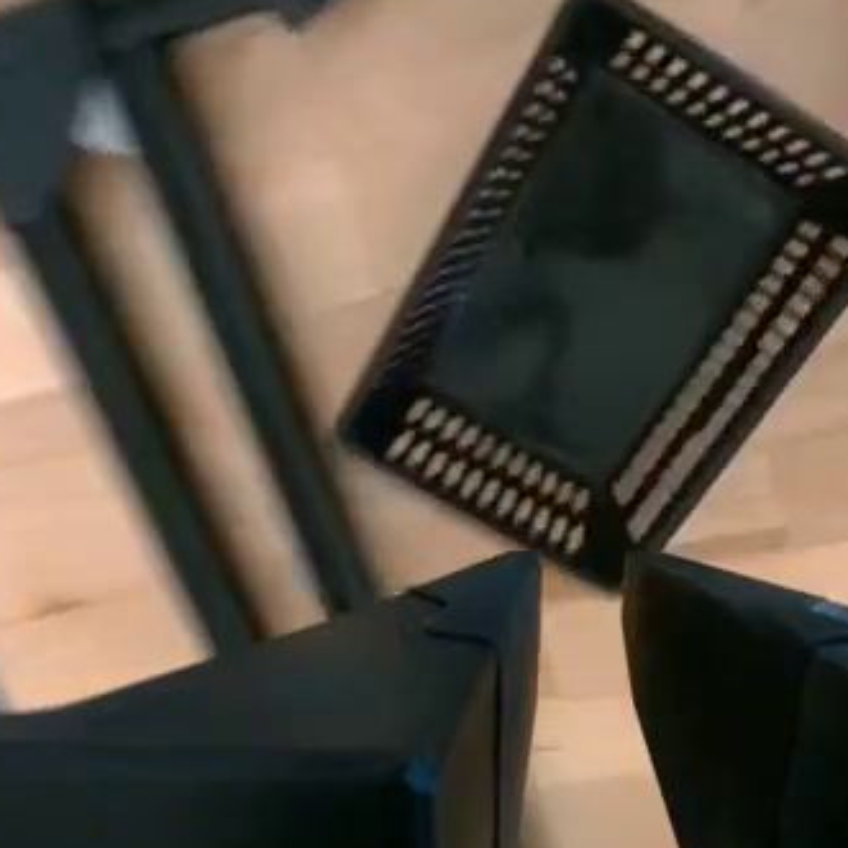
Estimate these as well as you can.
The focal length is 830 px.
For the black basket, the width is 11.6 cm.
From the lens, the black basket is about 29.0 cm away.
